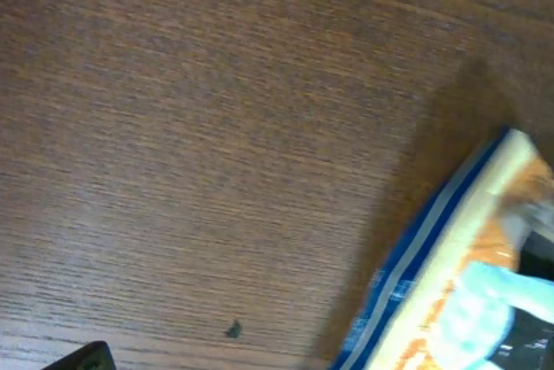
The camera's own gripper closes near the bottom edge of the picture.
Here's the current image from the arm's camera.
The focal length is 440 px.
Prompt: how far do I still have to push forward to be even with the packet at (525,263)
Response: 42mm

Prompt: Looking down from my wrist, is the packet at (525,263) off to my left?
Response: No

